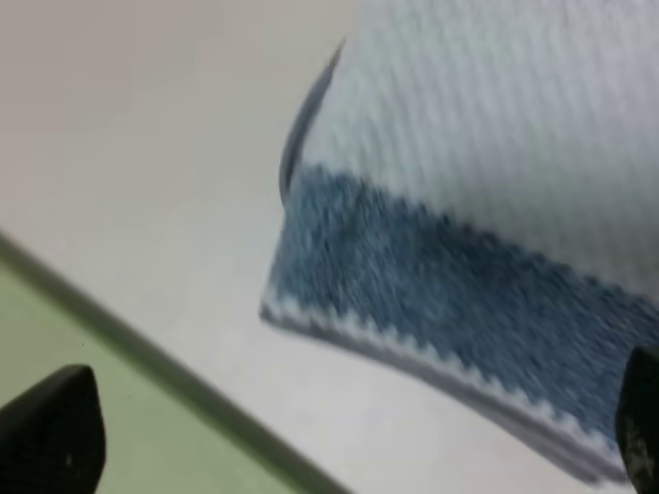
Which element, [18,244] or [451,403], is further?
[18,244]

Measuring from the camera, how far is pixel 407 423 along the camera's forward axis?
231mm

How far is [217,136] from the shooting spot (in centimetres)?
25.1

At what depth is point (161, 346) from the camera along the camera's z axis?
0.866ft

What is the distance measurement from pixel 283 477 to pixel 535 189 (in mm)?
146

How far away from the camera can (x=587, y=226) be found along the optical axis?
0.205 metres

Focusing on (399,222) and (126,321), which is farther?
(126,321)

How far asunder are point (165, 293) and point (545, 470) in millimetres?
160

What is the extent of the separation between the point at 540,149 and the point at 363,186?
60mm

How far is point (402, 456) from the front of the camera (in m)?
0.232

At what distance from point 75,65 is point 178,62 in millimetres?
51

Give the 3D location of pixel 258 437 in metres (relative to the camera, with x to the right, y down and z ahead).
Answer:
(-0.028, 0.077, 0.252)

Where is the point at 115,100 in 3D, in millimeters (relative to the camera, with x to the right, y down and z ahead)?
(-90, -61, 266)

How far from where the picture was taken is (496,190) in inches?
8.42

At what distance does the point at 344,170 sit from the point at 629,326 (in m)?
0.105

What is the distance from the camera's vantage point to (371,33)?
0.226 metres

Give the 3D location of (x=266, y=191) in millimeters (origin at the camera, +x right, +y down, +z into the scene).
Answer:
(-24, -21, 245)

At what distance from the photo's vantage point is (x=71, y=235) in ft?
0.908

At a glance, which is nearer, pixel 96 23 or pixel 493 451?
pixel 493 451

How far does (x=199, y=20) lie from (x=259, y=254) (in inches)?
3.81

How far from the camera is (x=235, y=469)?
254 mm
